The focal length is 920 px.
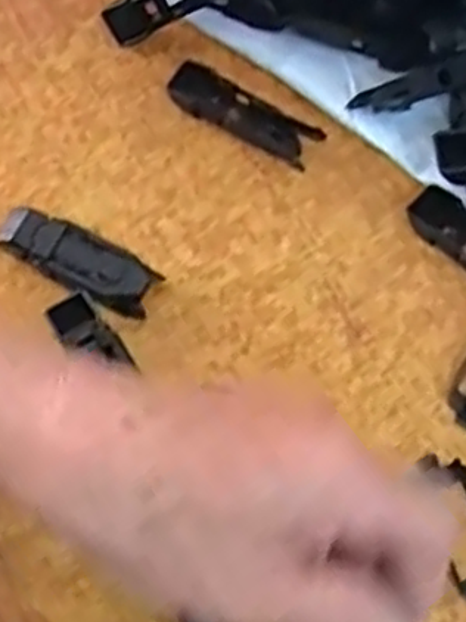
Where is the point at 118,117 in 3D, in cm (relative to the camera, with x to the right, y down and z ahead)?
(-4.9, -8.3, 38.6)

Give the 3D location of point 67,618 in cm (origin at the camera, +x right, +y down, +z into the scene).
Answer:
(-5.9, 10.9, 33.1)

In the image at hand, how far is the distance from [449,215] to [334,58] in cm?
8.5

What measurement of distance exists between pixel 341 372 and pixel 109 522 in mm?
151

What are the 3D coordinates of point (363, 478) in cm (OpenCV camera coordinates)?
(3.5, 4.5, 25.4)

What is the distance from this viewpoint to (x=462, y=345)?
0.37 m

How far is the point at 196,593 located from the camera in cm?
24.5

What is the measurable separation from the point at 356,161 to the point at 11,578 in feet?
0.71

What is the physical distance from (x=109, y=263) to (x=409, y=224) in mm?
125

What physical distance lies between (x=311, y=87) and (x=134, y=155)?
0.264 ft

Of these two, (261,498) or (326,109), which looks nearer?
(261,498)

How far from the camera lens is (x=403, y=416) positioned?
0.36 metres

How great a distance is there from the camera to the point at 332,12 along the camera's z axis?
1.262 feet

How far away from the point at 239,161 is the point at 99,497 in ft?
0.63

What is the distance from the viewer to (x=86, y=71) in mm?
394

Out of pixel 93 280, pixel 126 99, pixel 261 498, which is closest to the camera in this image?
pixel 261 498

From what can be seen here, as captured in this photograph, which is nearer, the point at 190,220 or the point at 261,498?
the point at 261,498

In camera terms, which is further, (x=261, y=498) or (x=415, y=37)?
(x=415, y=37)

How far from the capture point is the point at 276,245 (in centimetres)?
37.5

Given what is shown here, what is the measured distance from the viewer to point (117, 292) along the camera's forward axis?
0.35 m

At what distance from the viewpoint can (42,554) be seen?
1.105ft

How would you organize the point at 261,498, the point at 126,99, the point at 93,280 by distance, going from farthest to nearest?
the point at 126,99, the point at 93,280, the point at 261,498

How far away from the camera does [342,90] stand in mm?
387
